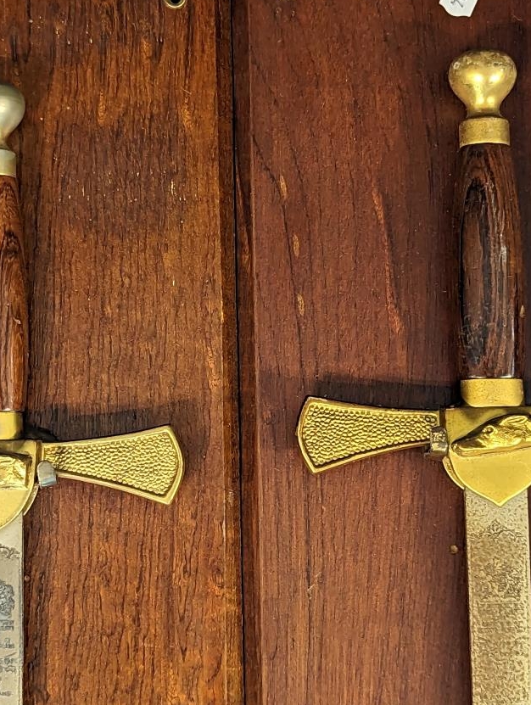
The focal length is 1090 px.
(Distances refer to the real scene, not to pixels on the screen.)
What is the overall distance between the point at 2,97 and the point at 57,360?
0.55 feet

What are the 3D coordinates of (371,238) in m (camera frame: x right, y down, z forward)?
(0.07, -0.07, 0.71)

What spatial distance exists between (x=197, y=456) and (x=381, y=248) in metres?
0.18

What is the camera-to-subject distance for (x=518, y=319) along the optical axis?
0.67 meters

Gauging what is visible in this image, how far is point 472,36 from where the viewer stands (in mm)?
725

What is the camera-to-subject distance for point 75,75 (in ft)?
2.38

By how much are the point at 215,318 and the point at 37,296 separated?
0.12m

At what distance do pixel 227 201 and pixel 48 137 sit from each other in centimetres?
13

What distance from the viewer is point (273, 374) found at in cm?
70

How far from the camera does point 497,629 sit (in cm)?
66

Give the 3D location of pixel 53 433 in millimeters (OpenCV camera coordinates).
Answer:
(-137, 52, 699)

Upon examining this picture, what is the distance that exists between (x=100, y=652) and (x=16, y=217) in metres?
0.28

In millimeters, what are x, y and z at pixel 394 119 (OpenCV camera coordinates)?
(85, -154, 720)

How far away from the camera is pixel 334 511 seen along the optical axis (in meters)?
0.69

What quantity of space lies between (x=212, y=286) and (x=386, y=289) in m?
0.11

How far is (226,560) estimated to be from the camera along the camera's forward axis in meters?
0.70

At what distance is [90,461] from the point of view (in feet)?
2.20

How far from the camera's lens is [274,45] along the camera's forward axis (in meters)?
0.72
